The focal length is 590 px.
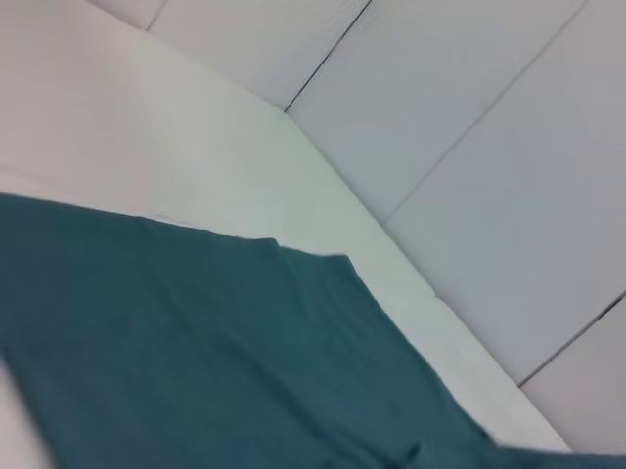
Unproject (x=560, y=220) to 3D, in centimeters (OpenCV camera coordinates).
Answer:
(40.9, -2.9, 96.8)

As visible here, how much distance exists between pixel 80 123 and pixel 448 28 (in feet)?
2.657

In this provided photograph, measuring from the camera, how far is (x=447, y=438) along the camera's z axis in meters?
0.610

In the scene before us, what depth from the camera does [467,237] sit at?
105.8 centimetres

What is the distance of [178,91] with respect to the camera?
939 mm

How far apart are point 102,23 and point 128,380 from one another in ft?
2.464

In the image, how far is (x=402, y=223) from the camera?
114.6cm

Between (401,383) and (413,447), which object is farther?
(401,383)

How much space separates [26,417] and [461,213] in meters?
0.886

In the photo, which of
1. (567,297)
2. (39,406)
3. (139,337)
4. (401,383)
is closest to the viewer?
(39,406)

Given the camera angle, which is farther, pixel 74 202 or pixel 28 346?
pixel 74 202

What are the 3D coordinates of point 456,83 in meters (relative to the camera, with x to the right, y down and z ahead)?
(0.283, -0.295, 1.138)

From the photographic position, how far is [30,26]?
2.383ft

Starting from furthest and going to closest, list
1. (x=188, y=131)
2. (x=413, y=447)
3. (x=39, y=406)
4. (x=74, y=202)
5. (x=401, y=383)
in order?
1. (x=188, y=131)
2. (x=401, y=383)
3. (x=413, y=447)
4. (x=74, y=202)
5. (x=39, y=406)

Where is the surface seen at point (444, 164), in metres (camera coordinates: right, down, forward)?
(0.257, -0.139, 1.117)

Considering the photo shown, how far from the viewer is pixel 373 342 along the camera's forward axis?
66.5cm

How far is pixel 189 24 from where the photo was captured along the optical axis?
1118 millimetres

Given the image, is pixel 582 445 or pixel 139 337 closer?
pixel 139 337

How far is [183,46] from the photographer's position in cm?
114.2

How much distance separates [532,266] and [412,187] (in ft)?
0.910

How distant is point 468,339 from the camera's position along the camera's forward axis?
0.962 meters

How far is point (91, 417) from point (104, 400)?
14mm

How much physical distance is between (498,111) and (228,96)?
498 mm
